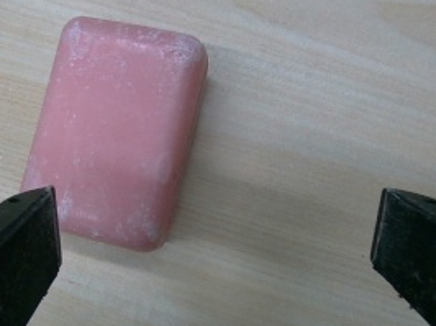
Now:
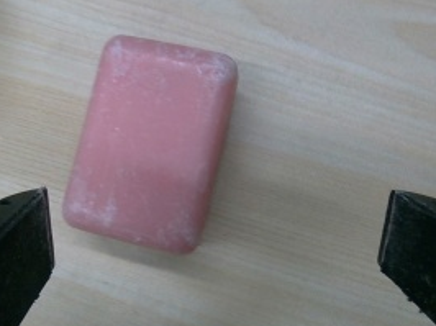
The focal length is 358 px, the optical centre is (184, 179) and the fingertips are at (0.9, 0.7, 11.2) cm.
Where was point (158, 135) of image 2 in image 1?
[117, 122]
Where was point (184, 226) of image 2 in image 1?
[144, 220]
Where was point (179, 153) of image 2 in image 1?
[139, 141]
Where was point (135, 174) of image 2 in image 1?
[92, 164]
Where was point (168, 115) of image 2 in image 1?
[128, 101]
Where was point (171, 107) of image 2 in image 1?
[131, 92]
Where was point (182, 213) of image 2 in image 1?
[142, 206]
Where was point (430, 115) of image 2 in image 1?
[417, 101]
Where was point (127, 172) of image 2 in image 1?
[84, 162]
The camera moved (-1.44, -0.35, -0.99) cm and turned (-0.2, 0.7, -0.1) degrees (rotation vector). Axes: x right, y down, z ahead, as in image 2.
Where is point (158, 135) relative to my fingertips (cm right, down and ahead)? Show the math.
In image 1: (117, 122)
Lens distortion: small
With the camera's turn undone = (117, 122) rotated by (0.2, -0.7, 0.1) degrees = (113, 120)
Shift in x = 113 - 158 = -45 px
Pixels from centre = 113 - 184 = -71 px
Depth = (focal length × move right - pixels from centre × move ahead) / shift = (358 × (-1.44) - (-71) × (-0.99)) / (-45) = (-515.52 - 70.29) / (-45) = -585.81 / (-45) = 13.0 cm
Right of the camera = (x - centre x) × depth / focal length = (158 - 184) × 13.0 / 358 = -0.9 cm
Down from the camera = (y - centre y) × depth / focal length = (135 - 179) × 13.0 / 358 = -1.6 cm
From the fingertips = (right, down, depth) - fingertips = (-0.9, -1.6, 13.0) - (0.9, 0.7, 11.2) = (-1.8, -2.3, 1.8) cm
Between the fingers? no
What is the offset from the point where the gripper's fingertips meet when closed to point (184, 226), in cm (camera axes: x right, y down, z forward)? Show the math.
In image 1: (144, 220)
Lens distortion: small
With the camera's turn undone = (144, 220) rotated by (0.2, -0.7, 0.1) degrees = (140, 219)
Shift in x = 140 - 184 = -44 px
Pixels from centre = 140 - 184 = -44 px
Depth = (focal length × move right - pixels from centre × move ahead) / shift = (358 × (-1.44) - (-44) × (-0.99)) / (-44) = (-515.52 - 43.56) / (-44) = -559.08 / (-44) = 12.7 cm
Right of the camera = (x - centre x) × depth / focal length = (184 - 184) × 12.7 / 358 = 0.0 cm
Down from the camera = (y - centre y) × depth / focal length = (226 - 179) × 12.7 / 358 = 1.7 cm
From the fingertips = (right, down, depth) - fingertips = (0.0, 1.7, 12.7) - (0.9, 0.7, 11.2) = (-0.9, 1.0, 1.5) cm
Between the fingers? maybe
